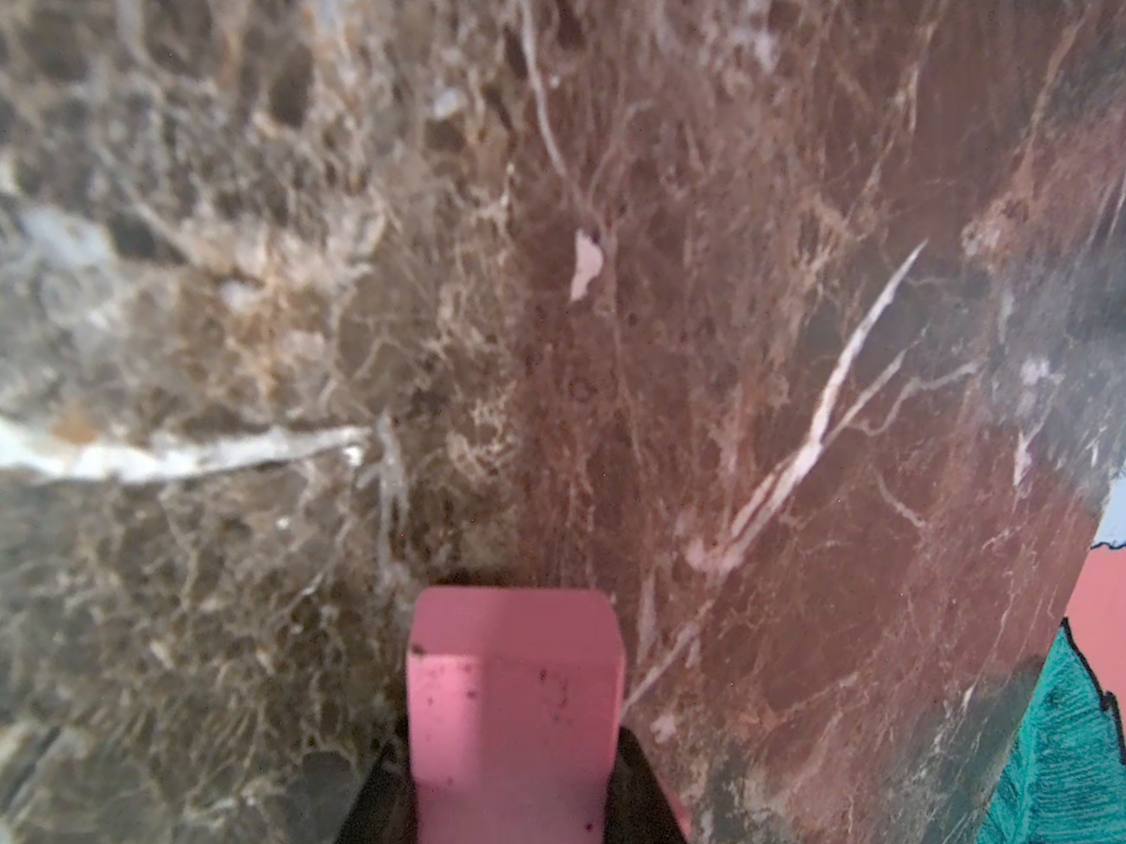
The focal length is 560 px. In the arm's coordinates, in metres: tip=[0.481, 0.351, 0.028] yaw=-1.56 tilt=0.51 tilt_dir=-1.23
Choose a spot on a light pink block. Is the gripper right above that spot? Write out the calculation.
Light pink block: at (514, 682)
Going straight down, the gripper lands at: (505, 754)
Offset right in the picture: about -0.006 m
Offset up in the picture: about 0.026 m
Picture right, in the arm's axes = (cos(yaw), sin(yaw)) = (cos(-1.56), sin(-1.56)) = (0.011, -1.000)
Picture up, in the arm's axes = (-sin(yaw), cos(yaw)) = (1.000, 0.011)
Move = offset right * picture right + offset up * picture up = -0.006 * (0.011, -1.000) + 0.026 * (1.000, 0.011) = (0.026, 0.006) m
Goal = tip + move = (0.481, 0.351) + (0.026, 0.006) = (0.507, 0.357) m
Distance to move = sqrt(0.026^2 + 0.006^2) = 0.027 m
Lined up (within 0.02 m)? 0.027 >= 0.02, so no
